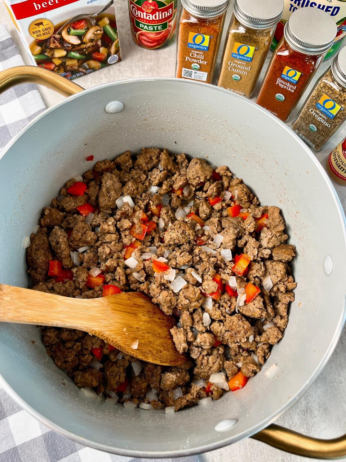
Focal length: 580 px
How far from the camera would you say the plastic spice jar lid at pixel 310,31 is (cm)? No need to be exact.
Estimated at 48 centimetres.
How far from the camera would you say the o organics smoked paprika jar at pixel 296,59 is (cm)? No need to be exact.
Estimated at 50 centimetres.
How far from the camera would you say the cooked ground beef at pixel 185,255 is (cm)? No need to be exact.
Estimated at 50 centimetres.
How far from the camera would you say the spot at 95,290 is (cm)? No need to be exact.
Estimated at 50 centimetres.
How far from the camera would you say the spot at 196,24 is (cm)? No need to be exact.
Estimated at 51 centimetres.
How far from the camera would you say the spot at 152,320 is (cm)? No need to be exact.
Estimated at 48 centimetres.
